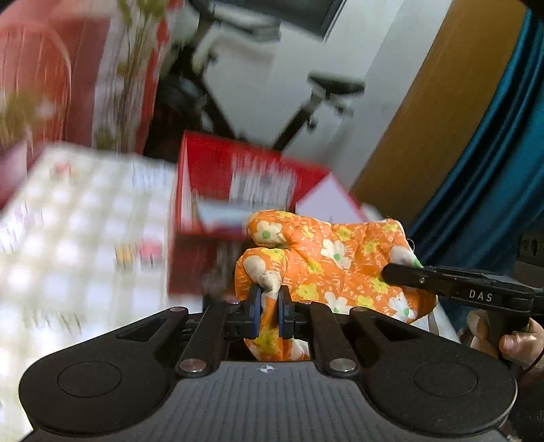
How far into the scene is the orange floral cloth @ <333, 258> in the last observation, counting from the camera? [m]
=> About 0.196 meters from the camera.
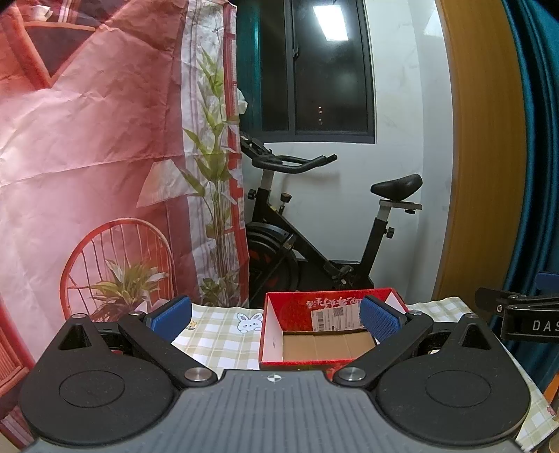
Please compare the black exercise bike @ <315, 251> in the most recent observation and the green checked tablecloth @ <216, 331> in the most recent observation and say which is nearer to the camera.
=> The green checked tablecloth is the nearer one.
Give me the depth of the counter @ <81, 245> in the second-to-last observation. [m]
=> 0.299 meters.
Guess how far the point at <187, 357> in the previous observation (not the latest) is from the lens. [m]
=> I'd estimate 0.062 meters.
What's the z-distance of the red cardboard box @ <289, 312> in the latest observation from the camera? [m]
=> 0.607 meters, roughly.
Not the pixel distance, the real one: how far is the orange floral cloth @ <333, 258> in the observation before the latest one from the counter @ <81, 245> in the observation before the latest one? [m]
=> Roughly 0.341 meters.
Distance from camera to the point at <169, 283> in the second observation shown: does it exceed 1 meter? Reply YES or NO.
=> NO.
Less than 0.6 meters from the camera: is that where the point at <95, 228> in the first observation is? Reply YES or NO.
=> YES.
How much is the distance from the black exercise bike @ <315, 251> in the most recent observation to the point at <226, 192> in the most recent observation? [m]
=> Around 0.532 meters.
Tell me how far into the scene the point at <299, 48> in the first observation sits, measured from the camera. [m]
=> The point at <299, 48> in the first observation sits about 1.063 meters away.
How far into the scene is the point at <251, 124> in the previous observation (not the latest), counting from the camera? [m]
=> Somewhere near 1.319 meters.
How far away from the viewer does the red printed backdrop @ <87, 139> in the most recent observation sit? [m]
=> 0.447 meters, roughly.
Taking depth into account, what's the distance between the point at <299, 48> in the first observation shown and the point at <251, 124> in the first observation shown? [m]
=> It comes to 0.509 meters.
